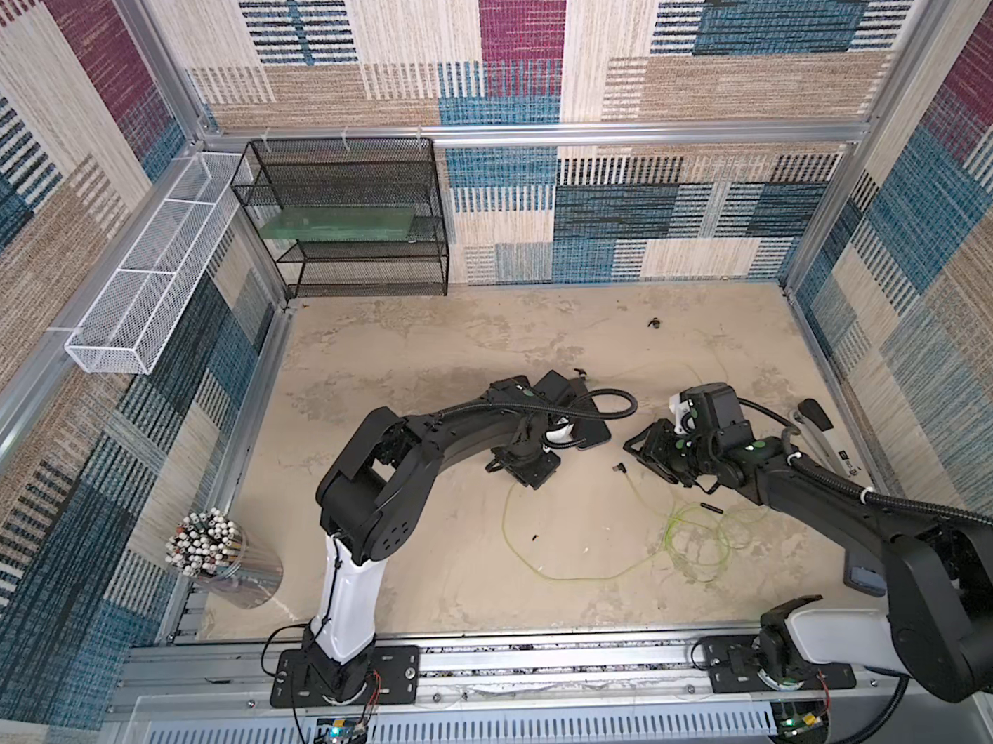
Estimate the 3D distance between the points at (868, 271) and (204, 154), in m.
1.23
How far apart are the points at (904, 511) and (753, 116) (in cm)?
73.3
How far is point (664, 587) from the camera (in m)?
0.82
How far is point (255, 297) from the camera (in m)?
1.17
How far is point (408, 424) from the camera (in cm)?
55.7
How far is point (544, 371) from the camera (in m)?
1.09
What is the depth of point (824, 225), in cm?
112.6
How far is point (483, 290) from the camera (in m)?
1.26
